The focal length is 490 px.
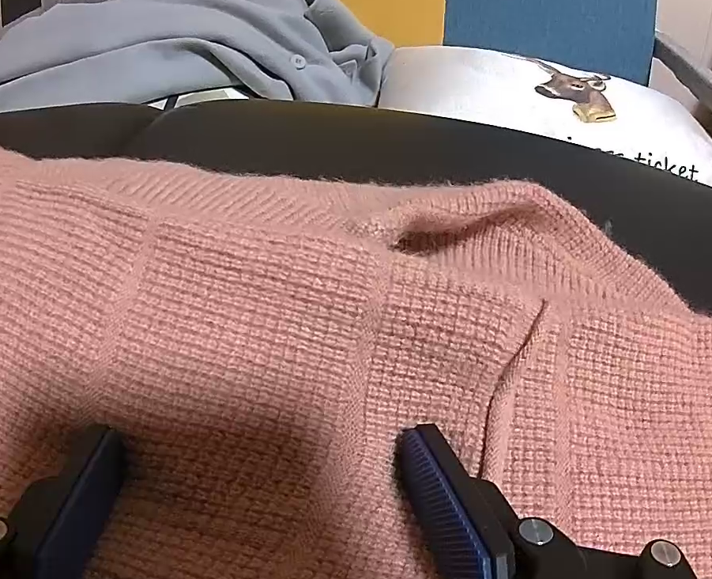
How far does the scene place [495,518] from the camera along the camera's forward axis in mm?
77

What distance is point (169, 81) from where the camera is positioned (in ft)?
1.646

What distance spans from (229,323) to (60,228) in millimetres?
64

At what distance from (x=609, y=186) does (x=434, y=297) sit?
18.8 cm

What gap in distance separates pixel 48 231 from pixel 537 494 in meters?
0.155

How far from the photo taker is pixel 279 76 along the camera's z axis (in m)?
0.543

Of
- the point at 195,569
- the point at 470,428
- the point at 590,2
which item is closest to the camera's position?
the point at 195,569

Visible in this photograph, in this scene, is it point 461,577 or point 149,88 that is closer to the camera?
point 461,577

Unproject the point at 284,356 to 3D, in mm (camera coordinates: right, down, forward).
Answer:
(-17, 16, 114)

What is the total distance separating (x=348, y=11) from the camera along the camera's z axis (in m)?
0.605

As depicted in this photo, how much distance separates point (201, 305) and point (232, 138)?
15.9 cm

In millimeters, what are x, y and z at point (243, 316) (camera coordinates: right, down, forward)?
(-28, 7, 118)

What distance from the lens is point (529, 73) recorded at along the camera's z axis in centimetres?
53.2

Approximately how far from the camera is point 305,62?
0.563 meters

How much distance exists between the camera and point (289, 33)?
56.0 centimetres

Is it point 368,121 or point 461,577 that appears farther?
point 368,121

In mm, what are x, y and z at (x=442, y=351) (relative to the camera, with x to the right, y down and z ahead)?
(22, 15, 122)

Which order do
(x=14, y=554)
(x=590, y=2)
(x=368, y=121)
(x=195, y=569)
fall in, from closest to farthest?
(x=14, y=554) → (x=195, y=569) → (x=368, y=121) → (x=590, y=2)

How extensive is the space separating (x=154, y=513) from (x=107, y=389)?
33 millimetres

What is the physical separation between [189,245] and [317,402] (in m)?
0.055

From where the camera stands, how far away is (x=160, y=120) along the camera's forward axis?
26.7 cm

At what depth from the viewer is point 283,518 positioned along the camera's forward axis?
0.093 m

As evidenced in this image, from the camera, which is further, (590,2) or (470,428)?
(590,2)
